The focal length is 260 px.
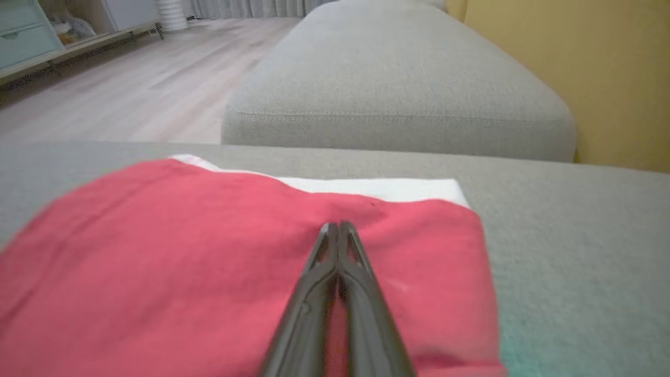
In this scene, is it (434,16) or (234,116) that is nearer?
(234,116)

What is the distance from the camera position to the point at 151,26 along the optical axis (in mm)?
2384

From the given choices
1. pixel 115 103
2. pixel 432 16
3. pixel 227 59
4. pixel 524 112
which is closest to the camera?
pixel 524 112

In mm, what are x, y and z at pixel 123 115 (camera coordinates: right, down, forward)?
(-971, -429, 1153)

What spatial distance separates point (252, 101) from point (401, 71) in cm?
23.2

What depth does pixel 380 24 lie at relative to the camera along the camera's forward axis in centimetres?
61.1

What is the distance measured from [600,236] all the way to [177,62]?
2.264m

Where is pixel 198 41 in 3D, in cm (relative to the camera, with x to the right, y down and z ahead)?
(-116.9, -143.1, 215.2)

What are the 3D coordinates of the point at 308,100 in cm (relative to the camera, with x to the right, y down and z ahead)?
(-4.0, -15.7, 37.2)

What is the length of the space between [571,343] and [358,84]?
0.374 metres

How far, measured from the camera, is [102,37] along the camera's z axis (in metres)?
1.739

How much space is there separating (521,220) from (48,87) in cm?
246.6

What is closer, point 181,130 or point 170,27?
point 181,130

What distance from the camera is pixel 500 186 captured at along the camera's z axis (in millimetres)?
180

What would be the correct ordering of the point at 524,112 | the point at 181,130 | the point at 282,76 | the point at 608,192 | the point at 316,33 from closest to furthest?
the point at 608,192 → the point at 524,112 → the point at 282,76 → the point at 316,33 → the point at 181,130

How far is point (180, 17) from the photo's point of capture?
2.428 meters

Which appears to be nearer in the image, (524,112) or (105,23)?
(524,112)

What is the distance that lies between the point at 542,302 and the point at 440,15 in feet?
3.077

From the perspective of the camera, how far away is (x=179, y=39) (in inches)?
87.52

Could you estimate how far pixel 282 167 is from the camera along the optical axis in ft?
0.661

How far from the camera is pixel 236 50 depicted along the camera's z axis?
6.240ft

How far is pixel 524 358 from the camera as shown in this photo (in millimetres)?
95

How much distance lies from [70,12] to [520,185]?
2979 mm
